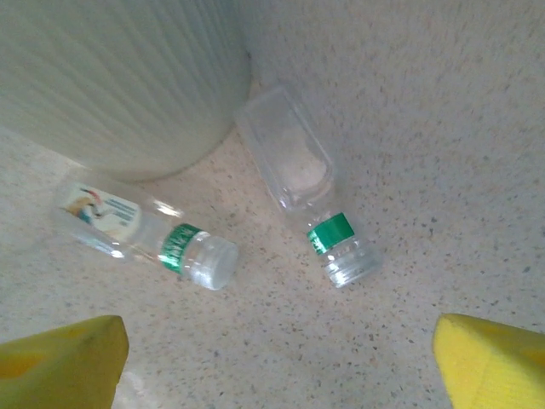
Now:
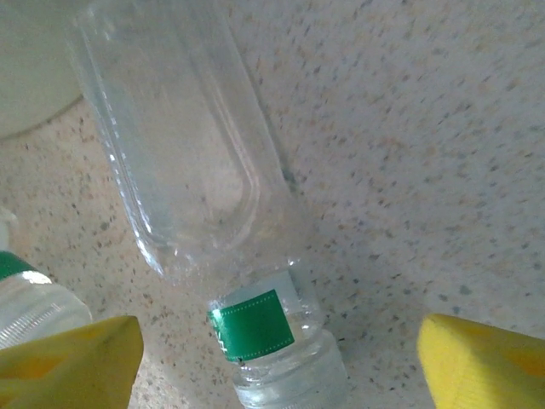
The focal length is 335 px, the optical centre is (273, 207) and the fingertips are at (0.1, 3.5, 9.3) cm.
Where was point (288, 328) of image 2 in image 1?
[350, 227]
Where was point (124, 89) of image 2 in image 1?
[266, 130]
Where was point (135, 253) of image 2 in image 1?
[252, 227]
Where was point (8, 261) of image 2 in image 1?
[191, 227]
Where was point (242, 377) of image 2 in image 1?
[328, 259]
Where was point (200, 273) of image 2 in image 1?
[307, 210]
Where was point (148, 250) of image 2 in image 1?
[284, 200]
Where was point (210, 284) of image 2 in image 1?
[312, 213]
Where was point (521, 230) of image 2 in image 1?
[456, 187]
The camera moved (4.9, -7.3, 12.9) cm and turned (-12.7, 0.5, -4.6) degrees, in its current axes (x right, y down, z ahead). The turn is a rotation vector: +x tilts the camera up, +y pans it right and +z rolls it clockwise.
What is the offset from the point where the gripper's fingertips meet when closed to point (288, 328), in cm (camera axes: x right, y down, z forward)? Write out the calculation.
Match in image 1: (350, 227)
Lens distortion: small
Without the rotation = (350, 227) rotated by (12.7, -0.5, 4.6) degrees = (349, 158)
Disparity in y = 158 - 328 = -170 px
Pixels from centre = 158 - 207 = -49 px
Depth = (focal length * move down - pixels from centre * move ahead) / disparity = (335 * (-7.3) - (-49) * 12.9) / (-170) = (-2445.5 - (-632.1)) / (-170) = -1813.4 / (-170) = 10.7 cm
Right of the camera = (x - centre x) * depth / focal length = (288 - 273) * 10.7 / 335 = 0.5 cm
Down from the camera = (y - centre y) * depth / focal length = (328 - 207) * 10.7 / 335 = 3.9 cm
From the fingertips = (right, down, depth) - fingertips = (0.5, 3.9, 10.7) - (0.1, 3.5, 9.3) = (0.4, 0.4, 1.4) cm
Would closing now pinch that exact spot? maybe
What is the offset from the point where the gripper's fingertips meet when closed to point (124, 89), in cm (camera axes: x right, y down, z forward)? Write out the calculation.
Match in image 1: (266, 130)
Lens distortion: small
Without the rotation = (266, 130) rotated by (12.7, -0.5, 4.6) degrees = (272, 46)
Disparity in x = 272 - 124 = 148 px
Pixels from centre = 272 - 273 = -1 px
Depth = (focal length * move right - pixels from centre * move ahead) / disparity = (335 * 4.9 - (-1) * 12.9) / 148 = (1641.5 - (-12.9)) / 148 = 1654.4 / 148 = 11.2 cm
Right of the camera = (x - centre x) * depth / focal length = (124 - 273) * 11.2 / 335 = -5.0 cm
Down from the camera = (y - centre y) * depth / focal length = (89 - 207) * 11.2 / 335 = -3.9 cm
From the fingertips = (right, down, depth) - fingertips = (-5.0, -3.9, 11.2) - (0.1, 3.5, 9.3) = (-5.1, -7.4, 1.9) cm
Would closing now pinch that exact spot? no
